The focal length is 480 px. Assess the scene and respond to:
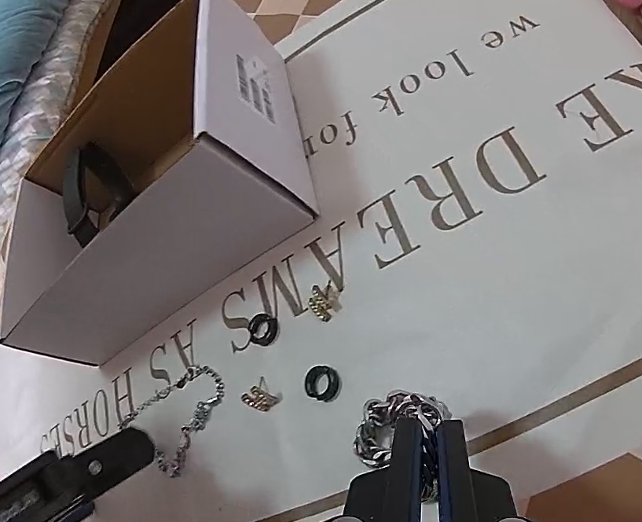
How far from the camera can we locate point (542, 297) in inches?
5.77

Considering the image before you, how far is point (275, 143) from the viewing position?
201mm

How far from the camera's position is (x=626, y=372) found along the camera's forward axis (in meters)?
0.123

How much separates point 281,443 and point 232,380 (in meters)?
0.039

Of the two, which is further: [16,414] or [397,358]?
[16,414]

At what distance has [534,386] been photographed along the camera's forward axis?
138mm

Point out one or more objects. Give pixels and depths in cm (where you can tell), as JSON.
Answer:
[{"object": "gold pin", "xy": [260, 398], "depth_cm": 19.8}, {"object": "thick silver chain", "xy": [387, 424]}, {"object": "printed tablecloth", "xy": [510, 263], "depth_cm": 15.7}, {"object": "small charm", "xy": [321, 300], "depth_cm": 19.5}]

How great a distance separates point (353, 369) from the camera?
7.00 inches

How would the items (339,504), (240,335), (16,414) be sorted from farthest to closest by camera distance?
(16,414) → (240,335) → (339,504)

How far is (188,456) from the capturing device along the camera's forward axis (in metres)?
0.214

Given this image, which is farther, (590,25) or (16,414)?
(16,414)

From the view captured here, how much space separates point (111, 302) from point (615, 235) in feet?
0.715

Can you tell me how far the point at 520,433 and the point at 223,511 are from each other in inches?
5.28

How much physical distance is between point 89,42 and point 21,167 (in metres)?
0.343

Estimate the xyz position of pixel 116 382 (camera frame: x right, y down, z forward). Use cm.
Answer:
(-12.4, 6.7, 26.4)

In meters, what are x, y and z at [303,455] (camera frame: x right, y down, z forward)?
(-0.009, 0.075, 0.178)

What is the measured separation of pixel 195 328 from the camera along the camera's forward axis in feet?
0.772

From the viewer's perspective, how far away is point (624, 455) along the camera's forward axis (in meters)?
0.115
